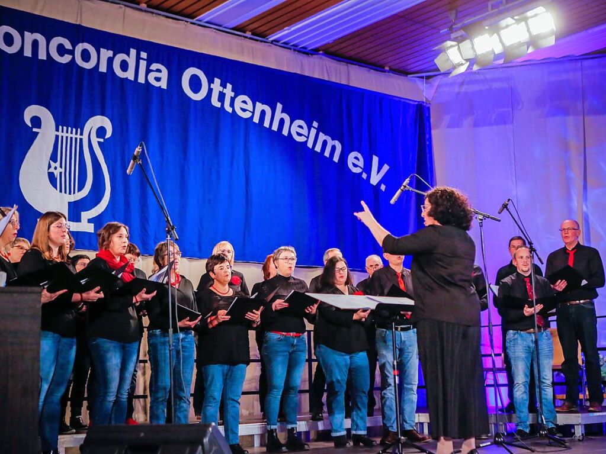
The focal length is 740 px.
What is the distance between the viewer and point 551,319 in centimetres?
883

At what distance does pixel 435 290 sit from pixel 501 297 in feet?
8.88

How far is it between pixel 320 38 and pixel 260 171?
1.65m

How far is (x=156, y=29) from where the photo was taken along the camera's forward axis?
7.13m

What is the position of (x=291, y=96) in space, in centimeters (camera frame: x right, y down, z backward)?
(-13, -141, -800)

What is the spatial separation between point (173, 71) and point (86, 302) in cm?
301

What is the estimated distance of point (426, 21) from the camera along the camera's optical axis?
25.3 feet

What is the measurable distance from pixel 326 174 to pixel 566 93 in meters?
3.04

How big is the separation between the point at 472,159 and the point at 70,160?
4.77 metres

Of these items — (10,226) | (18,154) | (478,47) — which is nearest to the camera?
(10,226)

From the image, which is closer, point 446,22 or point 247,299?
point 247,299

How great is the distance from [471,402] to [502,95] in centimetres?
581

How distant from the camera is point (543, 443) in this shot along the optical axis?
588 cm

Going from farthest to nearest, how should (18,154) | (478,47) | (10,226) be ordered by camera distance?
(478,47)
(18,154)
(10,226)

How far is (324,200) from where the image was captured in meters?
8.07

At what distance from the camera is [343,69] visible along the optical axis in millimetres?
8601

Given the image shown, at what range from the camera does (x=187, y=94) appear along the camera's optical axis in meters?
7.25

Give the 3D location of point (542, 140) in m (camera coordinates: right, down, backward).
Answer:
(2.81, -1.02, -8.71)

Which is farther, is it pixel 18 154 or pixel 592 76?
pixel 592 76

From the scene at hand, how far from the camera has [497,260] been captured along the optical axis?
8624mm

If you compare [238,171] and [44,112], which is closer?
[44,112]

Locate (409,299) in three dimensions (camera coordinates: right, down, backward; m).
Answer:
(0.69, 0.47, -4.85)

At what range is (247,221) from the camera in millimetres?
7410
